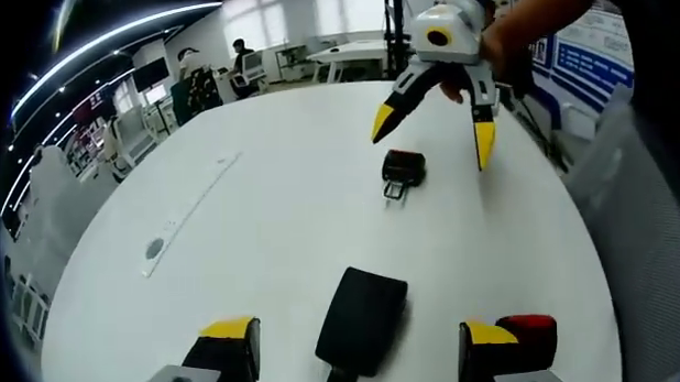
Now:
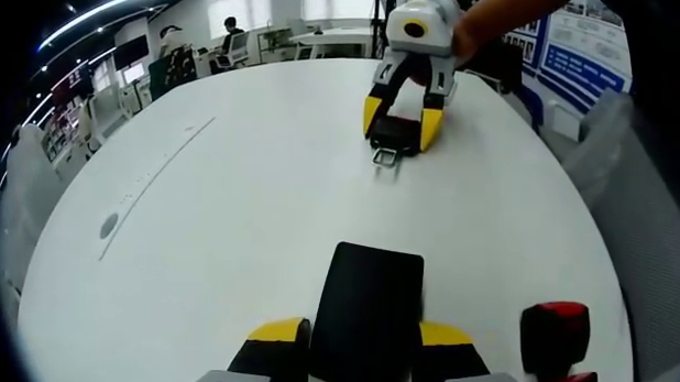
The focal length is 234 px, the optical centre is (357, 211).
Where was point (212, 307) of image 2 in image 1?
[256, 316]
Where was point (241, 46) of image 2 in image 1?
[256, 65]
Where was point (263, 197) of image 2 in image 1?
[293, 228]
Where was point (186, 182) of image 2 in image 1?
[226, 213]
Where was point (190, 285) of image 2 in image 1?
[237, 299]
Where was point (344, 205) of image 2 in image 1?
[359, 234]
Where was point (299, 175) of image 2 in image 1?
[322, 209]
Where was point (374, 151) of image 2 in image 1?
[385, 183]
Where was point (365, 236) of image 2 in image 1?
[374, 260]
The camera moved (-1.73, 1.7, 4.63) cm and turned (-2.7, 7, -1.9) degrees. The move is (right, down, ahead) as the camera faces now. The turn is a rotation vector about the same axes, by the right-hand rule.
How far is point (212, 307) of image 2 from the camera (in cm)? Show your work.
Match in image 1: (256, 316)
Lens distortion: too large to triangulate
Estimated depth ≈ 12.6 cm
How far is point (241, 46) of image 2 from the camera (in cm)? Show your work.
Match in image 1: (256, 65)
Lens distortion: too large to triangulate
Estimated depth ≈ 265.7 cm
